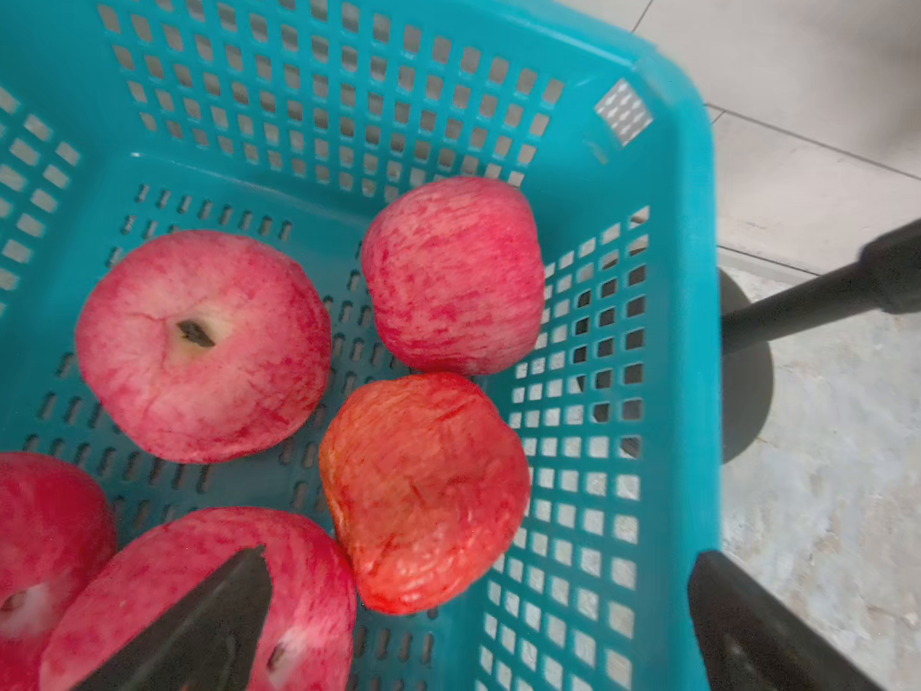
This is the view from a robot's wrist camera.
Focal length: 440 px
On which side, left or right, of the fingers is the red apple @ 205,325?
left
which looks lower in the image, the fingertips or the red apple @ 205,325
the fingertips
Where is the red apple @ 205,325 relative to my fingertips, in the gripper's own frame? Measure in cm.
7.9 cm left / 2.7 cm up / 5.0 cm forward
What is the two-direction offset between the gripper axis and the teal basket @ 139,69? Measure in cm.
12.9 cm left / 8.9 cm up
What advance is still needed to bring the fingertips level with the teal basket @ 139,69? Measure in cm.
12.6 cm
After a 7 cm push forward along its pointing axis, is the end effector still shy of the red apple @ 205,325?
no
